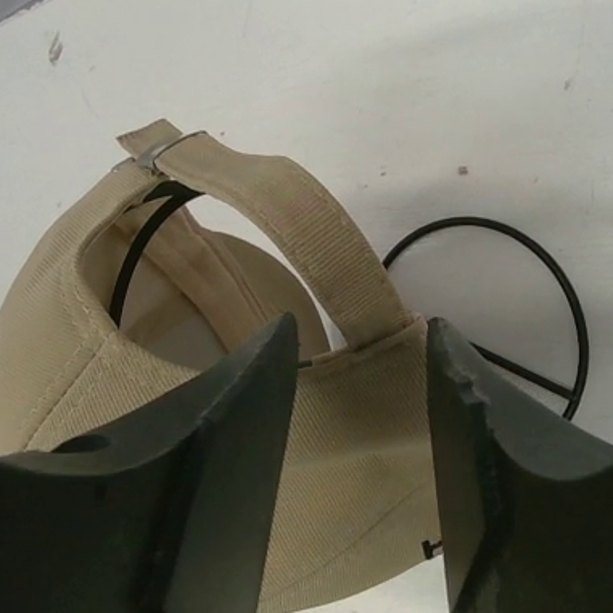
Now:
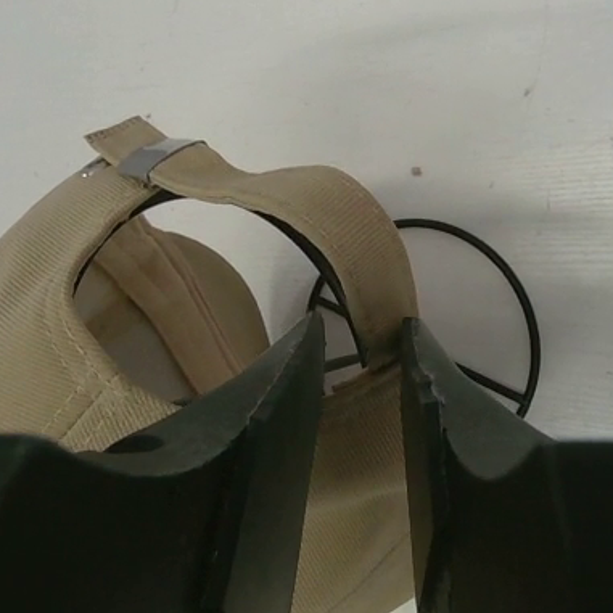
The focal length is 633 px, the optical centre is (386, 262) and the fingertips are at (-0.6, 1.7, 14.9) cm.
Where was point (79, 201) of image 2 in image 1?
[105, 191]
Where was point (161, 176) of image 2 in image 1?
[164, 163]
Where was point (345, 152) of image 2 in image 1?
[396, 155]
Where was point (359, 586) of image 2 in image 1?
[358, 541]
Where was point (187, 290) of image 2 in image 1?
[236, 285]
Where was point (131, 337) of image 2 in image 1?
[185, 328]
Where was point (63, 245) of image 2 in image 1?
[85, 226]
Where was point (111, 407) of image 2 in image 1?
[109, 360]
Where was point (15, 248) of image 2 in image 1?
[54, 233]
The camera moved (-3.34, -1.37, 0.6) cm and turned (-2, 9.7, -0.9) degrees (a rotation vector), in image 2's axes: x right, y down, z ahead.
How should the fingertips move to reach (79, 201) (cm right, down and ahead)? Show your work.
Match in image 1: (105, 191)
Lens distortion: small
Corrected for the turn = (105, 191) rotated by (2, -9.7, 0.9) degrees = (-36, 155)
Disparity in x = -36 - 79 = -115 px
Pixels from centre = -36 - 386 = -422 px
Depth = (focal length · move right - pixels from centre · move ahead) / disparity = (633 · (-3.34) - (-422) · 0.6) / (-115) = (-2114.22 - (-253.2)) / (-115) = -1861.02 / (-115) = 16.2 cm
Right of the camera = (x - centre x) · depth / focal length = (79 - 386) · 16.2 / 633 = -7.9 cm
Down from the camera = (y - centre y) · depth / focal length = (201 - 262) · 16.2 / 633 = -1.6 cm
From the fingertips = (right, down, depth) - fingertips = (-7.9, -1.6, 16.2) - (-0.6, 1.7, 14.9) = (-7.3, -3.3, 1.3) cm
Would the fingertips close on that exact spot? no
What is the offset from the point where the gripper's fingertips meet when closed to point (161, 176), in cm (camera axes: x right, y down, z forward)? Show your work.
Match in image 1: (164, 163)
Lens distortion: small
Corrected for the turn = (164, 163) rotated by (2, -9.7, 0.9) degrees = (35, 127)
Disparity in x = 35 - 161 = -126 px
Pixels from centre = 35 - 386 = -351 px
Depth = (focal length · move right - pixels from centre · move ahead) / disparity = (633 · (-3.34) - (-351) · 0.6) / (-126) = (-2114.22 - (-210.6)) / (-126) = -1903.62 / (-126) = 15.1 cm
Right of the camera = (x - centre x) · depth / focal length = (161 - 386) · 15.1 / 633 = -5.4 cm
Down from the camera = (y - centre y) · depth / focal length = (176 - 262) · 15.1 / 633 = -2.1 cm
From the fingertips = (right, down, depth) - fingertips = (-5.4, -2.1, 15.1) - (-0.6, 1.7, 14.9) = (-4.8, -3.8, 0.2) cm
Would the fingertips close on that exact spot? no
